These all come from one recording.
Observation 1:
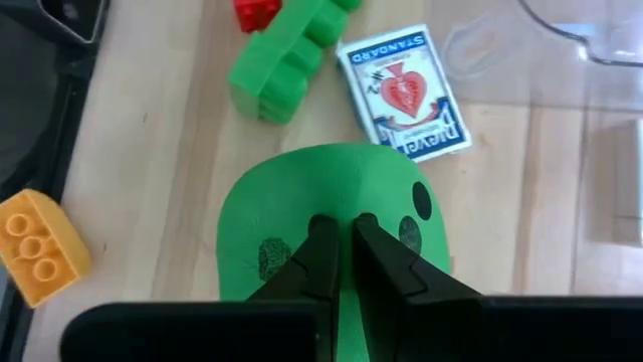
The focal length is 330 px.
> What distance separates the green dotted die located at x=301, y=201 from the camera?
Depth: 11.1 centimeters.
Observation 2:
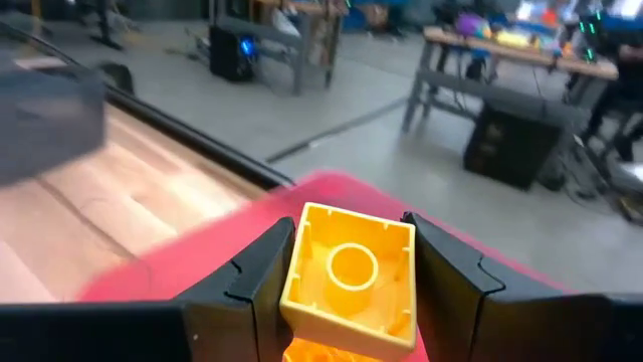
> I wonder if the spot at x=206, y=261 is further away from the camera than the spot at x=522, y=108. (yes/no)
No
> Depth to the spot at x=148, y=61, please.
341.7 centimeters.
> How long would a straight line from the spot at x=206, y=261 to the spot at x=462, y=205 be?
Looks like 200.8 centimeters.
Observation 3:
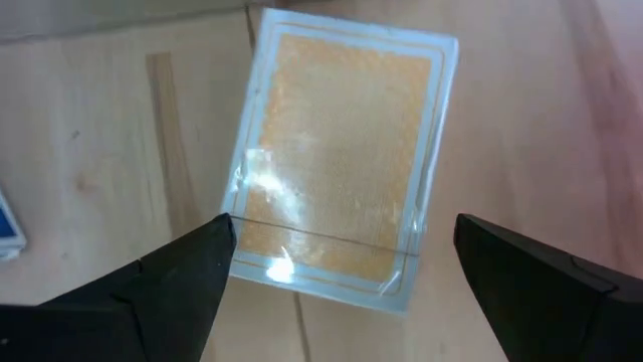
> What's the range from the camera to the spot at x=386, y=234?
That's 10.6 centimeters.
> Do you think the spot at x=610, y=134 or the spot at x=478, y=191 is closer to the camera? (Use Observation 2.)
The spot at x=478, y=191, by the look of it.
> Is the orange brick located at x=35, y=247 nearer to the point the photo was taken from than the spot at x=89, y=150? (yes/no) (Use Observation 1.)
Yes
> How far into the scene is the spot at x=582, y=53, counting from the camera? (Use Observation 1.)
It's about 25.3 centimeters away.
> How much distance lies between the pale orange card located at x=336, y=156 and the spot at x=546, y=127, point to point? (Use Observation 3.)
Best guess: 7.6 centimeters.
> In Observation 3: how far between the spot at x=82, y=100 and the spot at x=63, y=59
About 1.7 centimeters, straight-line.
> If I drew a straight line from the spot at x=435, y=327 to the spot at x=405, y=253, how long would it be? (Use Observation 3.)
It comes to 3.5 centimeters.
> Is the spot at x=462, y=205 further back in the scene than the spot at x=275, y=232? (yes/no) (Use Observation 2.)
Yes
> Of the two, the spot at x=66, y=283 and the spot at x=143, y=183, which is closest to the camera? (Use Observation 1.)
The spot at x=66, y=283 is closer.
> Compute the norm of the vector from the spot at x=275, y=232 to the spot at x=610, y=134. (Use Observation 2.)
~364.5 centimeters
